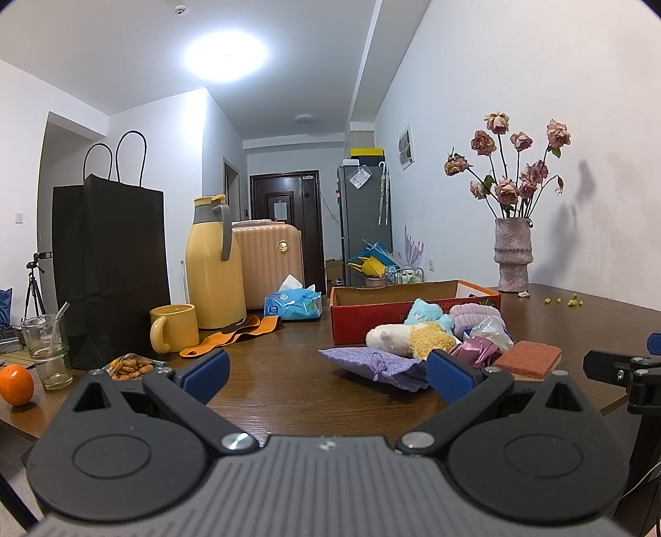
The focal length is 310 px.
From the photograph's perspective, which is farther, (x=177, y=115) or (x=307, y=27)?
(x=177, y=115)

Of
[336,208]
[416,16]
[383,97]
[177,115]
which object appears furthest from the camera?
[336,208]

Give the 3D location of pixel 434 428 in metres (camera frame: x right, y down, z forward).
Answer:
(0.025, 0.036, 0.064)

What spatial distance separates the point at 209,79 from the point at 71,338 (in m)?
3.089

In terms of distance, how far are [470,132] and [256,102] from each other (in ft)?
9.181

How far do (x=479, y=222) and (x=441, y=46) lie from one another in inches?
45.18

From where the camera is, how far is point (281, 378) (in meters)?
0.406

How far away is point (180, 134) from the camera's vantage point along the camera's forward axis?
270.7cm

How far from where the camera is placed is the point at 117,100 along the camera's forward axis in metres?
2.379

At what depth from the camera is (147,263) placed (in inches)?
21.12

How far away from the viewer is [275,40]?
2.029 meters

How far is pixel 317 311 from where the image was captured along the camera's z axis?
0.704m

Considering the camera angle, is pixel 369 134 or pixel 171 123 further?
pixel 369 134

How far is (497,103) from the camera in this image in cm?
106.0

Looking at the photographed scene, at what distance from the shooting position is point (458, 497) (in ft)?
0.131

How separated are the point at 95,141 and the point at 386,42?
131.02 inches

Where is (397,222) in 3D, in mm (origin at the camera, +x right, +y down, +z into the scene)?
(696, -540, 3071)

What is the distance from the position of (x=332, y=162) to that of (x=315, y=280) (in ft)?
6.398

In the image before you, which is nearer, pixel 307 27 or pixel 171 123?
pixel 307 27

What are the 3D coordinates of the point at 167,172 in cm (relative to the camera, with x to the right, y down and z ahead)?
(-164.8, -104.9, 273.3)

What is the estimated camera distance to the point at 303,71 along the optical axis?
263.2 centimetres

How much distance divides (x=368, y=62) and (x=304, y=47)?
0.594m

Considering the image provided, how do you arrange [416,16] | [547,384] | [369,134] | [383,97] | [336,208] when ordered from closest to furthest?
1. [547,384]
2. [416,16]
3. [383,97]
4. [369,134]
5. [336,208]
